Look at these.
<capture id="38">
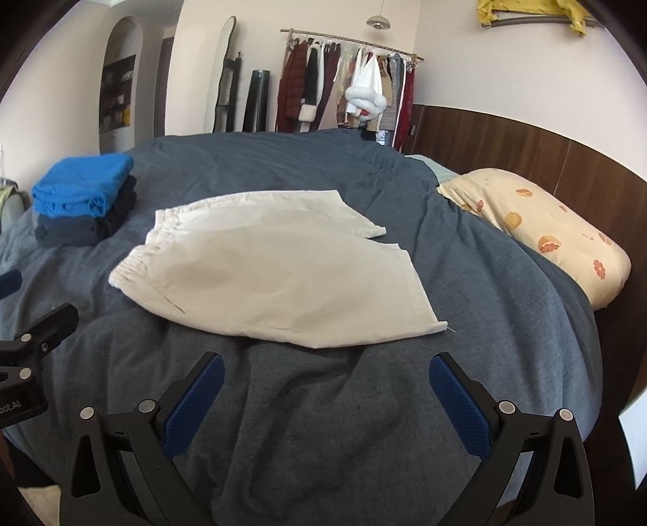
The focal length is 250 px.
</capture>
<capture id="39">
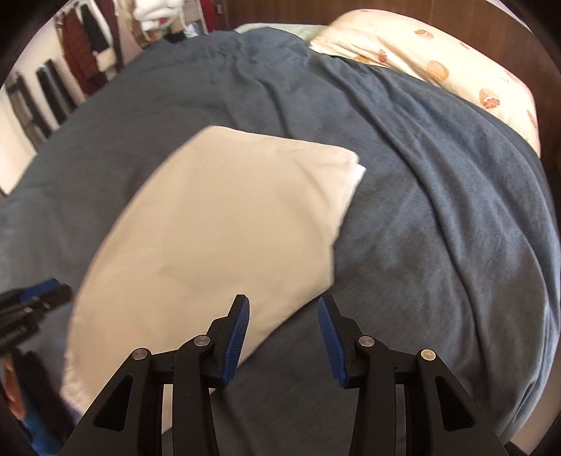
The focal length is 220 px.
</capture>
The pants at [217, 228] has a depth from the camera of 19cm.
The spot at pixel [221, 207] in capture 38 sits 42cm from the camera.
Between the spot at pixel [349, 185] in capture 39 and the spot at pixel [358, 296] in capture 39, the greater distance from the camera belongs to the spot at pixel [349, 185] in capture 39.
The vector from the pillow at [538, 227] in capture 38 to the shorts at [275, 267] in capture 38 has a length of 58cm.
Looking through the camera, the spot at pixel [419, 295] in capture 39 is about 16cm away.
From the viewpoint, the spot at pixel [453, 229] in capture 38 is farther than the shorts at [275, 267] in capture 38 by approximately 25cm.
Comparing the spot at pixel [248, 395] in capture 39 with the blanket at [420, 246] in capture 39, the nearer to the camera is the spot at pixel [248, 395] in capture 39.
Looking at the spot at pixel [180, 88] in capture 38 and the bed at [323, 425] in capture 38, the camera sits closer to the bed at [323, 425] in capture 38.
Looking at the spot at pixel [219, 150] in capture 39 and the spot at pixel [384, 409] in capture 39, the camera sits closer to the spot at pixel [384, 409] in capture 39.
